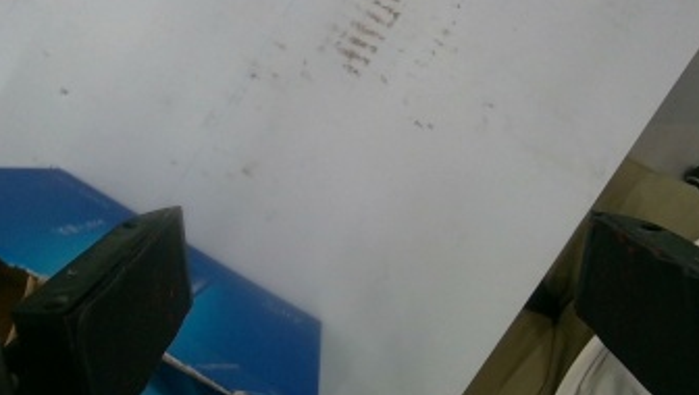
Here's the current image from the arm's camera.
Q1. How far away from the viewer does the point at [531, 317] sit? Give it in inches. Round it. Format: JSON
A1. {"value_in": 21}

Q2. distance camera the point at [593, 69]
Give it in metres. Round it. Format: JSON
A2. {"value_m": 0.38}

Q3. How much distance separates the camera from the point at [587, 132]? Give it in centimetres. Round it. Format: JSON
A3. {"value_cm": 38}

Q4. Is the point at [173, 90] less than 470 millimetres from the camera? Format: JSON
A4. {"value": true}

